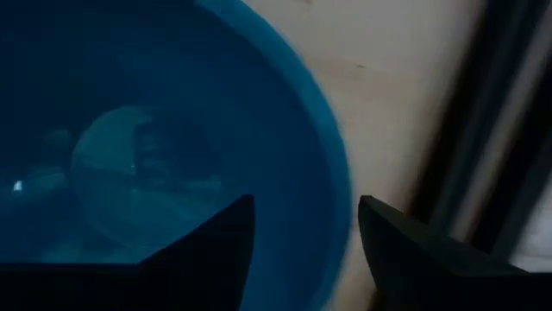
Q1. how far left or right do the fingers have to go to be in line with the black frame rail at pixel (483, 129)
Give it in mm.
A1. 121 millimetres to the right.

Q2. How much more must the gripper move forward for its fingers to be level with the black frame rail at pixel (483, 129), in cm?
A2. 7.7 centimetres.

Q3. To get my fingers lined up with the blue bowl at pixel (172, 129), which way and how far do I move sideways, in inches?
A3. 2.5 inches to the left.

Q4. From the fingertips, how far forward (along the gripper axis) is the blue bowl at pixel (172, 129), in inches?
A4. 1.7 inches.

